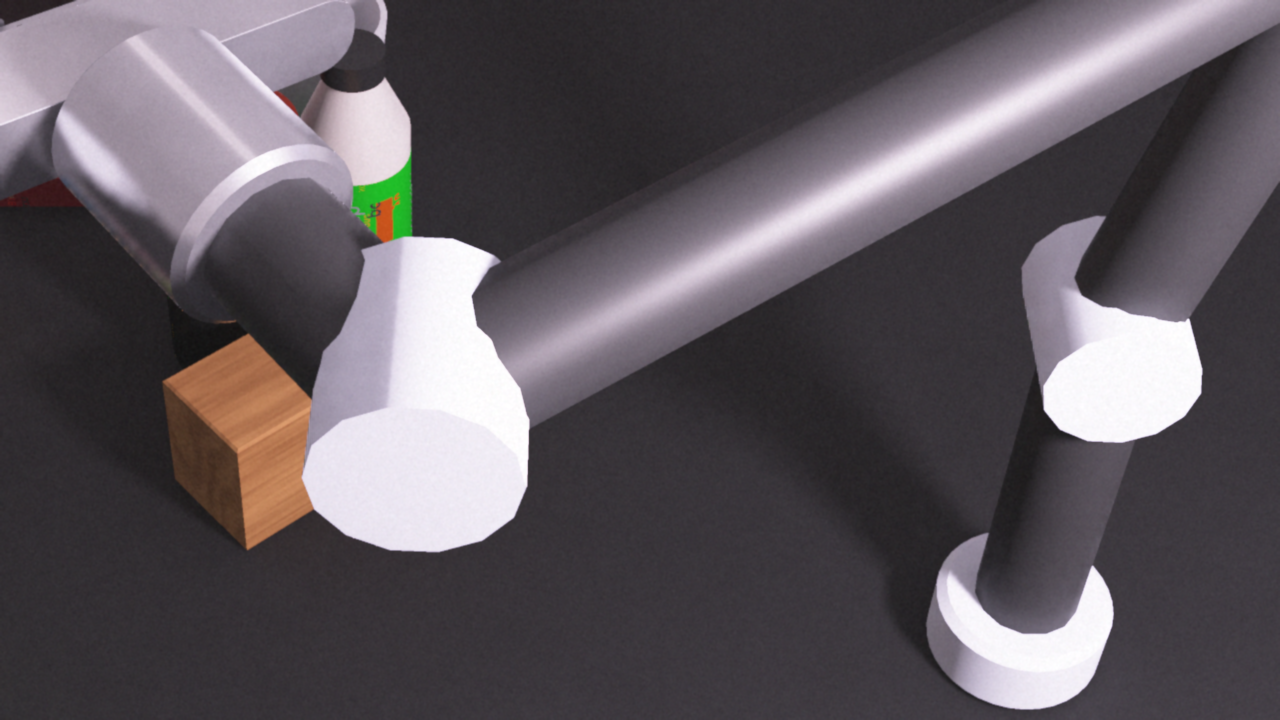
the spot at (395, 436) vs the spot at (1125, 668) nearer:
the spot at (395, 436)
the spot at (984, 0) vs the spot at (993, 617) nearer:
the spot at (993, 617)
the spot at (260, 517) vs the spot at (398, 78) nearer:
the spot at (260, 517)
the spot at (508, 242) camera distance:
44.0 inches
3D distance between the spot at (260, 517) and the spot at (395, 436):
16.6 inches
